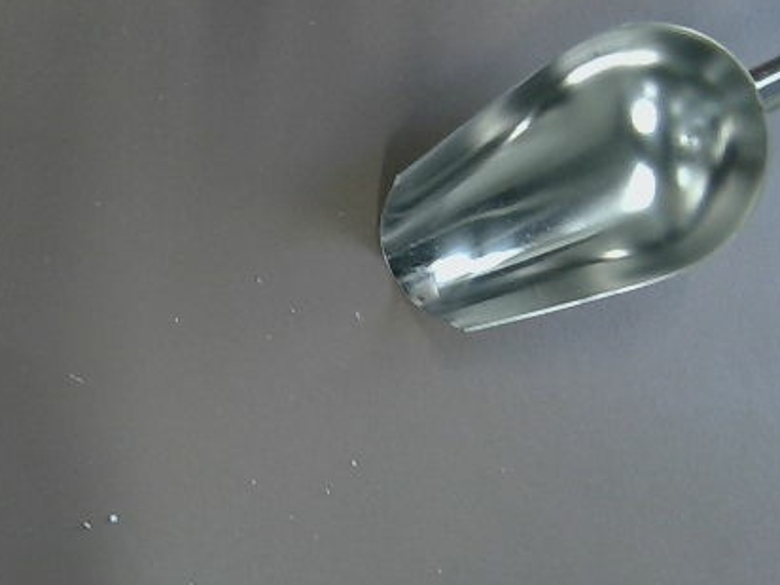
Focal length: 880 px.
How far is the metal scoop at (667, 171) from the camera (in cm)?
34.2
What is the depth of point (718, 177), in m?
0.342
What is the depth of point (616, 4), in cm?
36.8
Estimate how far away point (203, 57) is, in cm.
35.3
